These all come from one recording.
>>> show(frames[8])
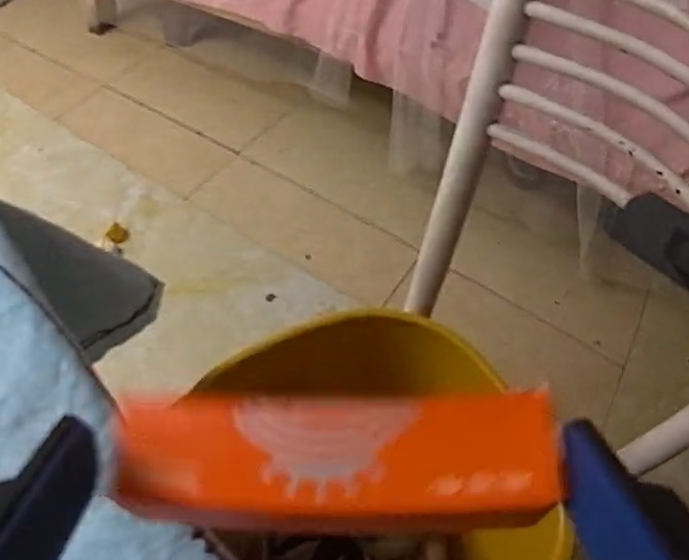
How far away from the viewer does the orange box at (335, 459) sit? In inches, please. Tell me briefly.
Depth: 3.9 inches.
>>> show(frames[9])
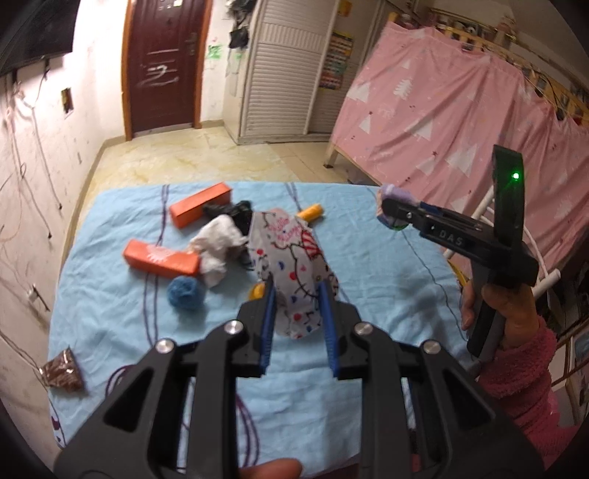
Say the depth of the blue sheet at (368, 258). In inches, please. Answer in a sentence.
I'd say 12.0 inches.
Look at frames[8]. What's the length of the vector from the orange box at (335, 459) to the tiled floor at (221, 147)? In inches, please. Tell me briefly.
About 53.9 inches.
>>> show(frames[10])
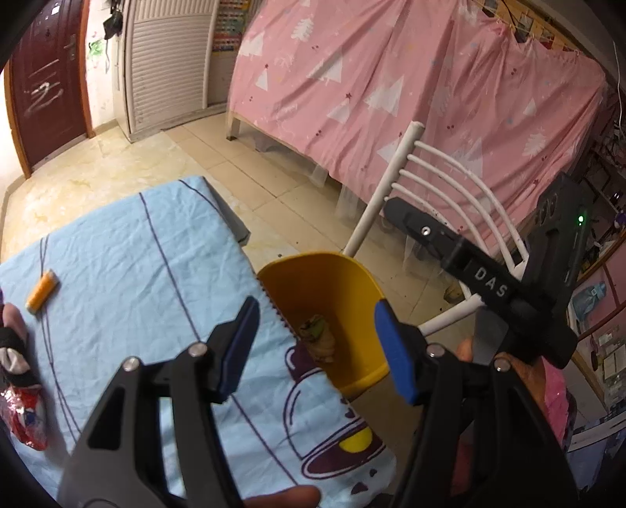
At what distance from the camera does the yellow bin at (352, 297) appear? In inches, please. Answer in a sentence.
The camera is 17.5 inches from the yellow bin at (352, 297).
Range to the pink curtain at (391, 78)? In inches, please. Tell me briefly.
Depth: 36.7 inches.
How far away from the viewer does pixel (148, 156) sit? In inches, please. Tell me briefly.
Around 54.1 inches.
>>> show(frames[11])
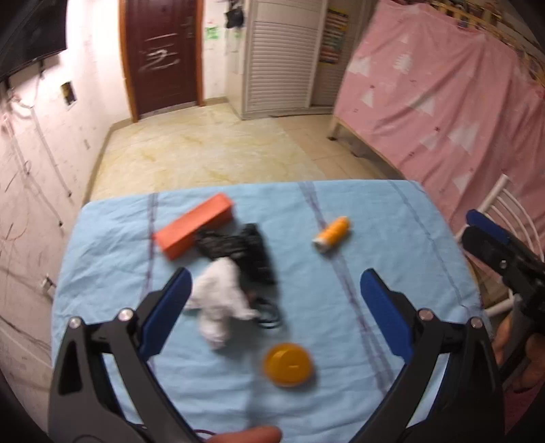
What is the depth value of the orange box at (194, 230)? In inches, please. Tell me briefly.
Looks like 7.8 inches.
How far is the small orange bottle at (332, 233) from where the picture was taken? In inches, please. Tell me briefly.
Around 8.8 inches.
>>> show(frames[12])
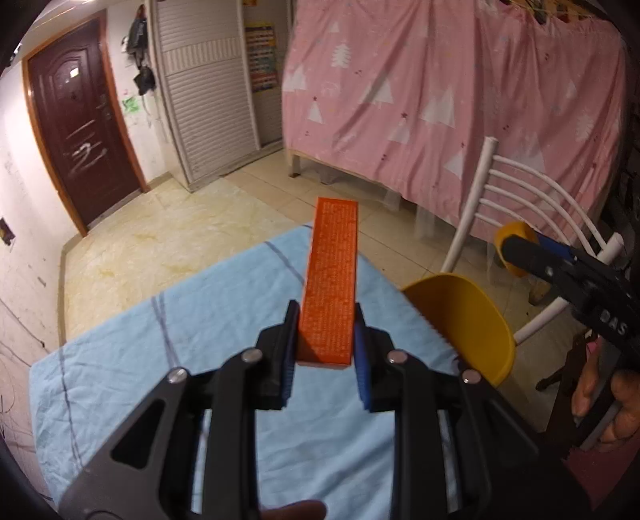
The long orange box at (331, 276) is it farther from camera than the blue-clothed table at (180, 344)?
no
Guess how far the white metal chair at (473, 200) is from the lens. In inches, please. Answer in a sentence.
The camera is 18.6 inches from the white metal chair at (473, 200).
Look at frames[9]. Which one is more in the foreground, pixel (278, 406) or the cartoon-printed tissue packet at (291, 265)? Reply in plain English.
The cartoon-printed tissue packet at (291, 265), by the look of it.
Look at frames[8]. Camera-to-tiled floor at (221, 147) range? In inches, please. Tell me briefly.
54.7 inches.
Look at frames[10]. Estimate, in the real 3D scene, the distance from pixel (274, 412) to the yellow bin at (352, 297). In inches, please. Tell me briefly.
About 12.3 inches, straight-line.
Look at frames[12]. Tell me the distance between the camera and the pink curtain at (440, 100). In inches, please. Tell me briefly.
Around 37.3 inches.
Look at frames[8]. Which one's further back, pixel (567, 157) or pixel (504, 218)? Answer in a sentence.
Pixel (504, 218) lies farther out.
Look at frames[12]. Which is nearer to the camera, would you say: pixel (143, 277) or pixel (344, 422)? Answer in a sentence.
Pixel (344, 422) is closest.
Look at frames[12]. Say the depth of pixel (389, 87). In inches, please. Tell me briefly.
Somewhere near 41.9 inches.
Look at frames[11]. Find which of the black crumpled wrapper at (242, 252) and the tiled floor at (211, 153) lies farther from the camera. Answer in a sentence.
The tiled floor, it's more distant.
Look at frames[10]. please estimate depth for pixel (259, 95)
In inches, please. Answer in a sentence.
Pixel (259, 95) sits about 51.6 inches away.
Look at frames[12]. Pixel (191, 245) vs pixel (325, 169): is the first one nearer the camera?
yes
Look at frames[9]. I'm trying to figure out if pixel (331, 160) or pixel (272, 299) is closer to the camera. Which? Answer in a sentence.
It looks like pixel (272, 299) is nearer.
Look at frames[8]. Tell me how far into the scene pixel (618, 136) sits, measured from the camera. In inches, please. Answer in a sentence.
I'd say 15.5 inches.
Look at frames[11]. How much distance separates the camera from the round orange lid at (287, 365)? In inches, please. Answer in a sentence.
The depth is 5.1 inches.
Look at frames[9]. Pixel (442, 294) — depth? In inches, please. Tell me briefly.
10.9 inches.
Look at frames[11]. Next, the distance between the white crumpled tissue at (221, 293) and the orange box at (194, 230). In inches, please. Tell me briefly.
Somewhere around 3.4 inches.
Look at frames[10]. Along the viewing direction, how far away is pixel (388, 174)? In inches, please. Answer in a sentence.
I'd say 18.7 inches.
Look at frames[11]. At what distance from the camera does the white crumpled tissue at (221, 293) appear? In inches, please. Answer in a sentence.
The white crumpled tissue at (221, 293) sits about 5.2 inches away.
